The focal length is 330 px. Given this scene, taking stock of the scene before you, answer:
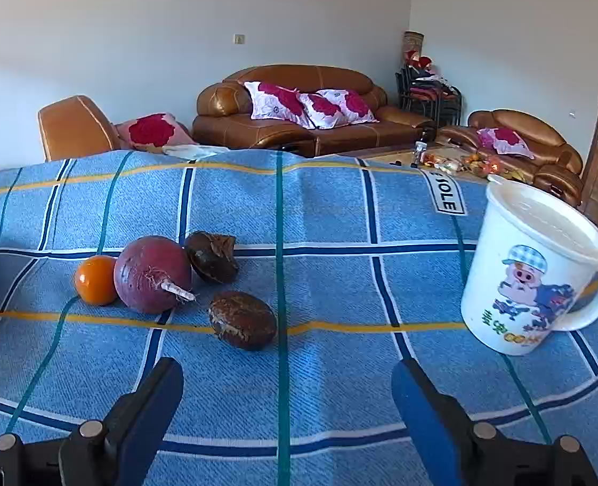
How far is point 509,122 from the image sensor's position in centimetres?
280.4

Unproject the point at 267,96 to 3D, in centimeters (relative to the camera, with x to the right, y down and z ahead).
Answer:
(-21.9, -107.2, 220.5)

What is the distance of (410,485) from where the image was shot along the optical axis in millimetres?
114

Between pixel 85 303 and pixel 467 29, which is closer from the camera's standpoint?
pixel 85 303

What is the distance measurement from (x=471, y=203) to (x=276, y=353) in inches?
9.07

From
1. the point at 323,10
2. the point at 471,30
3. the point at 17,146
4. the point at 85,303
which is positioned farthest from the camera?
the point at 471,30

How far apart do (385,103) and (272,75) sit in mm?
1471

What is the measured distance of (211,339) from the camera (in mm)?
189

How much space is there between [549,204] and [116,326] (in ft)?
1.04

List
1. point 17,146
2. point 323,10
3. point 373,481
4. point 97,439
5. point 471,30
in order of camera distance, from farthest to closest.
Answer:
point 471,30, point 323,10, point 17,146, point 373,481, point 97,439

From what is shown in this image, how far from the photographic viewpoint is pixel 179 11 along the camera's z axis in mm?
1952

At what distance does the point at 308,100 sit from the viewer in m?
2.38

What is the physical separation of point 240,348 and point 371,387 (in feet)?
0.25

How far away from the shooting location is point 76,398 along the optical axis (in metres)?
0.14

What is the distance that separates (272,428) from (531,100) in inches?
162.67

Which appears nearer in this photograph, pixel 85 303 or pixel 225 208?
pixel 85 303

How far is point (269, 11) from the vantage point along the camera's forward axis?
7.922ft

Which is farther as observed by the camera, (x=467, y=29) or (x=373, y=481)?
(x=467, y=29)

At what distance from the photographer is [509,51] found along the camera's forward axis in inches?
107.86

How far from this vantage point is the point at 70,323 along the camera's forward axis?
182 mm

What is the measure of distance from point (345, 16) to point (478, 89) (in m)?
1.77

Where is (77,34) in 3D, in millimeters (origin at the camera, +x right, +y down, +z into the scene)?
(-1498, -1517, 1541)

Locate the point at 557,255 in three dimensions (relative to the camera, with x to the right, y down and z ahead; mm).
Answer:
(143, 3, 140)
